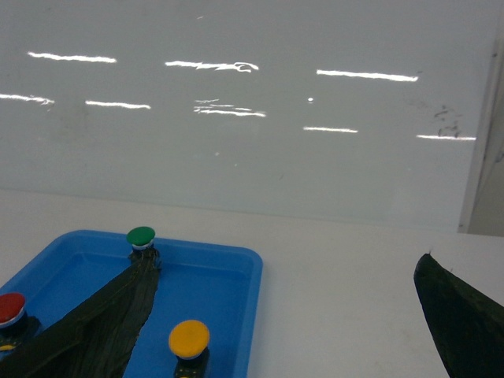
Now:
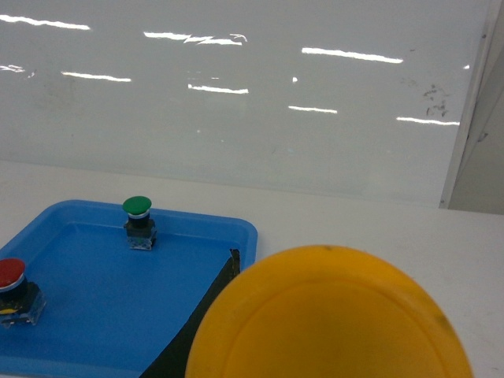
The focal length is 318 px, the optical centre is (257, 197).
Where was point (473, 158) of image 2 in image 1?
[492, 179]
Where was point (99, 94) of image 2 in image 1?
[111, 126]
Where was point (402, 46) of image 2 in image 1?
[409, 68]
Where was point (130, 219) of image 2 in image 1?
[134, 250]
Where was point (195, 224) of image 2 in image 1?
[200, 253]
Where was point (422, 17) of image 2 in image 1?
[428, 39]
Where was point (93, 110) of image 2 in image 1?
[105, 141]
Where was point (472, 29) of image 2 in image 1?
[482, 48]
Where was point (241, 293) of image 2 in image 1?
moved
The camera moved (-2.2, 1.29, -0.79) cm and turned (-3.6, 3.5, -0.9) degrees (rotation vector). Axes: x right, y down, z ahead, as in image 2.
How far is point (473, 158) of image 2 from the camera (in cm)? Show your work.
Same point in image 1: (492, 179)
Lens distortion: small
Corrected for the turn = (492, 179) rotated by (3.6, -3.5, 0.9) degrees = (465, 163)
Parallax in x = 465 - 473 = -8 px, too small to triangulate
Depth ≈ 63.5 cm
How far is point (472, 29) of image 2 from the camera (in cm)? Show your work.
Same point in image 1: (482, 48)
Lens distortion: small
Corrected for the turn = (482, 48) rotated by (3.6, -3.5, 0.9) degrees = (463, 33)
Parallax in x = 463 - 472 = -9 px, too small to triangulate
Depth ≈ 57.0 cm
